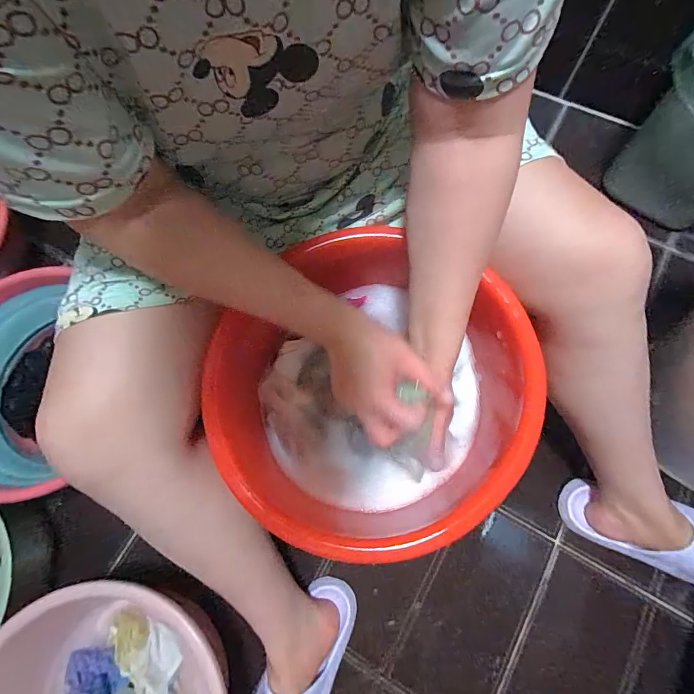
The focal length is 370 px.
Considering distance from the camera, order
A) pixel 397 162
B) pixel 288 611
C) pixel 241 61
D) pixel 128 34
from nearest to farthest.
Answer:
pixel 128 34
pixel 241 61
pixel 397 162
pixel 288 611

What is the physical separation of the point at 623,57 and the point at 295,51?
2.963ft

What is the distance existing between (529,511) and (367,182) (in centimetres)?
58.0

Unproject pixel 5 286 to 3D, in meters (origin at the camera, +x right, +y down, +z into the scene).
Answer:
(-0.627, -0.110, 0.683)

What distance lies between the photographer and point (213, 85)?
0.819 feet

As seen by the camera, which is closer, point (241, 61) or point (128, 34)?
point (128, 34)

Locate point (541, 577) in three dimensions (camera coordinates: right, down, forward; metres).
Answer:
(0.308, 0.365, 0.590)

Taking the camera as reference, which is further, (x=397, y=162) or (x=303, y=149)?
(x=397, y=162)

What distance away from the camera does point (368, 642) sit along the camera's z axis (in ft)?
1.863

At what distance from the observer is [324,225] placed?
1.514ft

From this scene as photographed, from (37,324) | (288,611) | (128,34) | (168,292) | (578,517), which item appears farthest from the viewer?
(37,324)

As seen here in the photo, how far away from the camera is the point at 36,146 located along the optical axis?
0.221 metres

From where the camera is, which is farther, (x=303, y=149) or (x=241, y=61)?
(x=303, y=149)

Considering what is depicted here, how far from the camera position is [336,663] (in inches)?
21.16

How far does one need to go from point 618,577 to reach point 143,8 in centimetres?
85.5

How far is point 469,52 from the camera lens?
246mm

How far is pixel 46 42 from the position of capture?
0.191 m

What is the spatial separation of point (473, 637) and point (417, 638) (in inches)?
3.41

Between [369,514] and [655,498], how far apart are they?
1.309 ft

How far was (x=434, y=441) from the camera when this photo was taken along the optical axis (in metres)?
0.410

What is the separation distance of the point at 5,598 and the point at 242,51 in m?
0.708

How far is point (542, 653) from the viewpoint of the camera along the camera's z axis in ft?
2.077

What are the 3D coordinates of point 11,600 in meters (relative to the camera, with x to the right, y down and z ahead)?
(-0.452, 0.341, 0.501)
